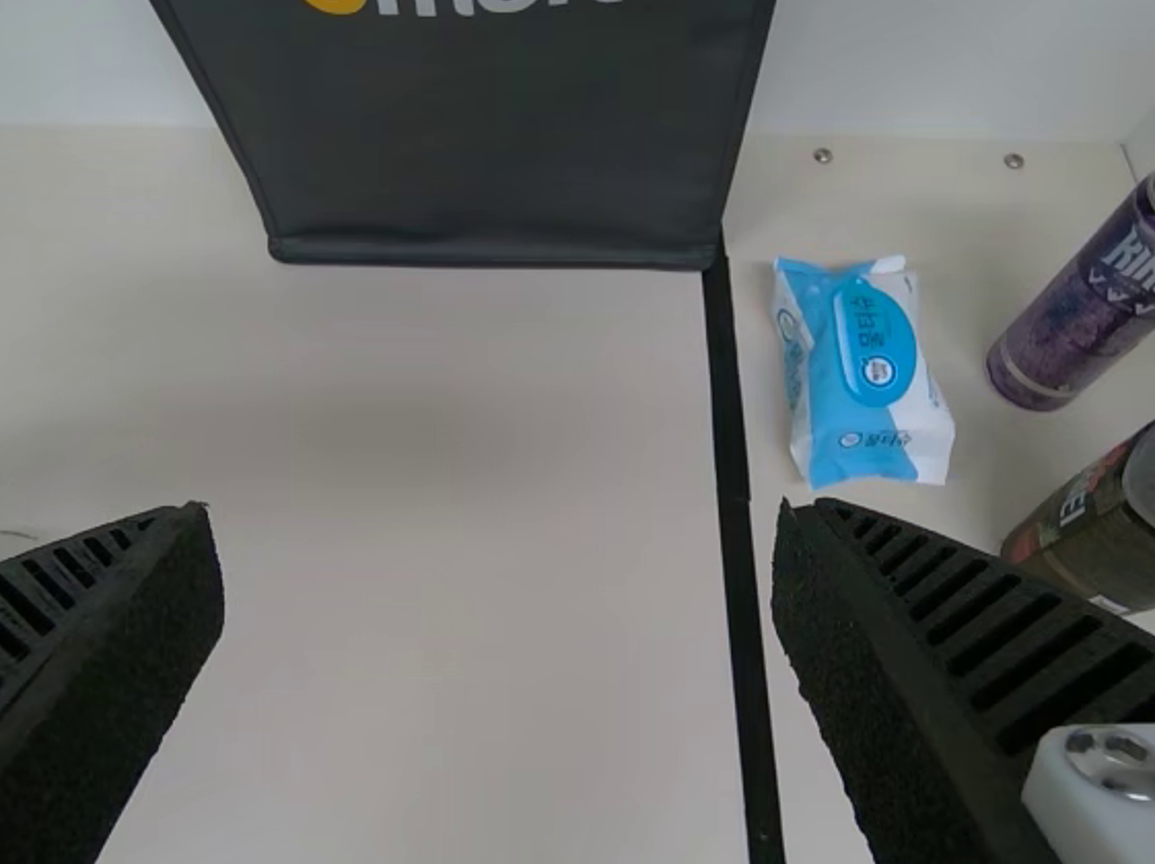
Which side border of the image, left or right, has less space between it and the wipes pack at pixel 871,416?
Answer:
right
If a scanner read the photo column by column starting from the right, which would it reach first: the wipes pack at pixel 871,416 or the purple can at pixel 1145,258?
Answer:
the purple can
